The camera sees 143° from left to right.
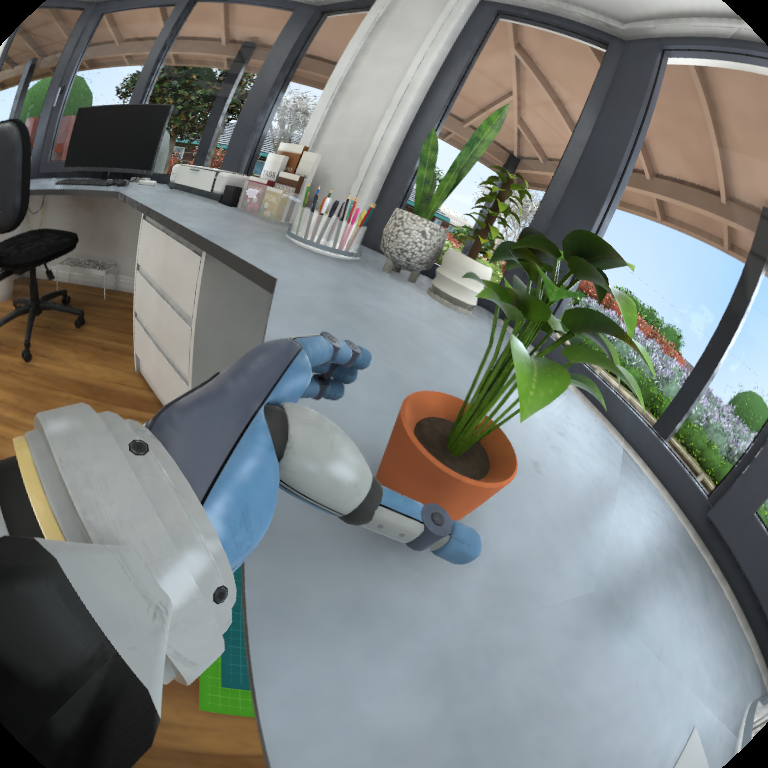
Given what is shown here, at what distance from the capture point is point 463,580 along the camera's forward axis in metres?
0.172

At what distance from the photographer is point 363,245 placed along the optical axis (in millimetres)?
1221

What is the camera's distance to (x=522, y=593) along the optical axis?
0.173m

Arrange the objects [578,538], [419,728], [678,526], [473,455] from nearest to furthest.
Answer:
[419,728] → [473,455] → [578,538] → [678,526]

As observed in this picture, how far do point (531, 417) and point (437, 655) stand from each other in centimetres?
38.2

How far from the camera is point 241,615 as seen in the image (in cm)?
59.1

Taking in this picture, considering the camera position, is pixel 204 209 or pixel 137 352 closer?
pixel 204 209

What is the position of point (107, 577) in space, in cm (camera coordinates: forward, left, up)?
(1.3, 2.0, -1.4)

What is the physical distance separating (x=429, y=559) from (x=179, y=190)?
1.898 meters

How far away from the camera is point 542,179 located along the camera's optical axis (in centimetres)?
306.8

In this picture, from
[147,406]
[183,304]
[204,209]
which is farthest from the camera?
[147,406]

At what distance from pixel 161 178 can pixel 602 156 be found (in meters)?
2.270

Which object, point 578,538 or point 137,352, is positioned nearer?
point 578,538

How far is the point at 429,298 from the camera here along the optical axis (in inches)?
32.25

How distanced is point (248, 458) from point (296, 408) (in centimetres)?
2.3

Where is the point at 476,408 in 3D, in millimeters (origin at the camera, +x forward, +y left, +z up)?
(166, -52, -14)

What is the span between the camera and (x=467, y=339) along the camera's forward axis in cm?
63.1

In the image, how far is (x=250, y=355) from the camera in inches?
3.83

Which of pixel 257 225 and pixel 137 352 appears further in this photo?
pixel 137 352

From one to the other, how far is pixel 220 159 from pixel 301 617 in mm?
11482

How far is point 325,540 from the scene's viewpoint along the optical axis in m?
0.165

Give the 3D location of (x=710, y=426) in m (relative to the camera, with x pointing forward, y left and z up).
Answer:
(3.629, -6.538, -0.851)

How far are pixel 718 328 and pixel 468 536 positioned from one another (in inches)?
87.81
